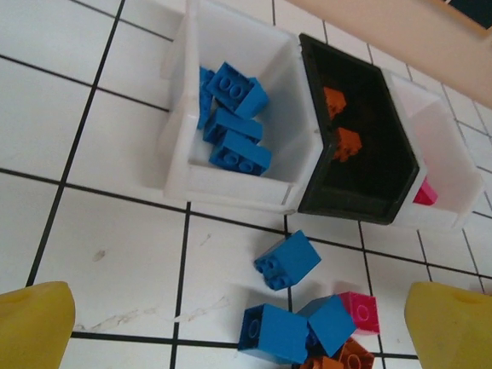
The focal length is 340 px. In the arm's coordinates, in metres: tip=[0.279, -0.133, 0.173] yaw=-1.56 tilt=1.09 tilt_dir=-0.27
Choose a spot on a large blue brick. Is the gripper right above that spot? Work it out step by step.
Large blue brick: pixel (291, 259)
Where the gripper would land: (117, 345)
Gap right in the picture: about 0.121 m
Gap up in the picture: about 0.067 m
Picture right, in the arm's axes = (cos(yaw), sin(yaw)) = (cos(-1.56), sin(-1.56)) = (0.011, -1.000)
Picture up, in the arm's axes = (-sin(yaw), cos(yaw)) = (1.000, 0.011)
Move = gap right * picture right + gap up * picture up = 0.121 * (0.011, -1.000) + 0.067 * (1.000, 0.011) = (0.068, -0.120) m
New position = tip + move = (0.279, -0.133) + (0.068, -0.120) = (0.347, -0.253) m
Distance to move = sqrt(0.068^2 + (-0.120)^2) = 0.138 m
Lined up (within 0.02 m)? 0.138 >= 0.02, so no
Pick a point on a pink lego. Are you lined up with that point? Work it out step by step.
Pink lego: pixel (361, 306)
Where the gripper would land: (117, 345)
Gap right in the picture: about 0.199 m
Gap up in the picture: about 0.038 m
Picture right, in the arm's axes = (cos(yaw), sin(yaw)) = (cos(-1.56), sin(-1.56)) = (0.011, -1.000)
Picture up, in the arm's axes = (-sin(yaw), cos(yaw)) = (1.000, 0.011)
Move = gap right * picture right + gap up * picture up = 0.199 * (0.011, -1.000) + 0.038 * (1.000, 0.011) = (0.040, -0.199) m
New position = tip + move = (0.279, -0.133) + (0.040, -0.199) = (0.319, -0.332) m
Distance to move = sqrt(0.040^2 + (-0.199)^2) = 0.203 m
Lined up (within 0.02 m)? 0.203 >= 0.02, so no
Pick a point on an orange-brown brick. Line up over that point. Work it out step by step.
Orange-brown brick: pixel (350, 144)
Where the gripper would land: (117, 345)
Gap right in the picture: about 0.208 m
Gap up in the picture: about 0.208 m
Picture right, in the arm's axes = (cos(yaw), sin(yaw)) = (cos(-1.56), sin(-1.56)) = (0.011, -1.000)
Picture up, in the arm's axes = (-sin(yaw), cos(yaw)) = (1.000, 0.011)
Move = gap right * picture right + gap up * picture up = 0.208 * (0.011, -1.000) + 0.208 * (1.000, 0.011) = (0.210, -0.206) m
New position = tip + move = (0.279, -0.133) + (0.210, -0.206) = (0.489, -0.339) m
Distance to move = sqrt(0.210^2 + (-0.206)^2) = 0.294 m
Lined up before the move (within 0.02 m)? 0.294 >= 0.02, so no
